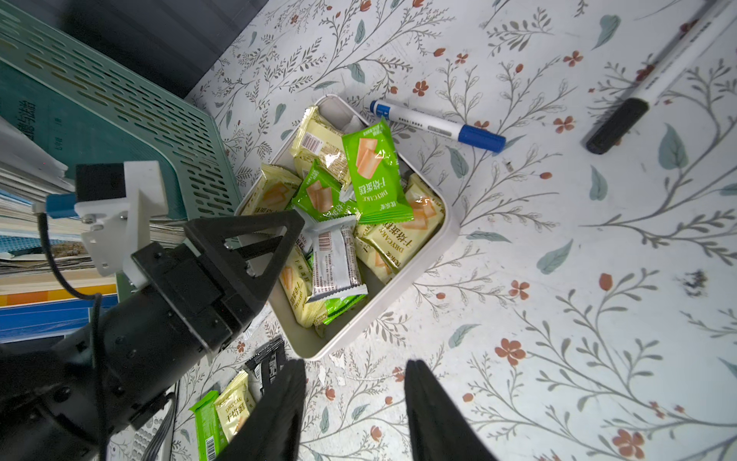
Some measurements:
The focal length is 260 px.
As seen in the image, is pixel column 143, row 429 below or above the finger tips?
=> below
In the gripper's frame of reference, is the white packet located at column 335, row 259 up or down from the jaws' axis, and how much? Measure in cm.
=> down: 4.6
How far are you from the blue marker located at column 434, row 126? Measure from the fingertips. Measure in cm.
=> 22.5
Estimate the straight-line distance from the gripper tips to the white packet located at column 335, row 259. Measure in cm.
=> 15.0
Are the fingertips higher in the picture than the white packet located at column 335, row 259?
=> no
